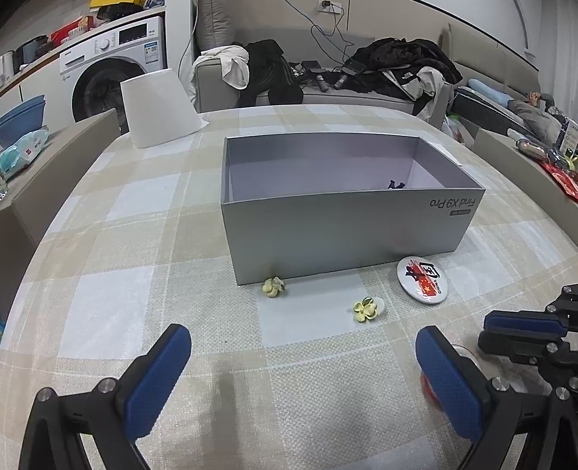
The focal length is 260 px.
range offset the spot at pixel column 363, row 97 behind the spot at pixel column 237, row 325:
0.99 m
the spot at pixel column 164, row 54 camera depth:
0.97 m
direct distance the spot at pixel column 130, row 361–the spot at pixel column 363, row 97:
1.34 m
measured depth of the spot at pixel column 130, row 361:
0.12 m
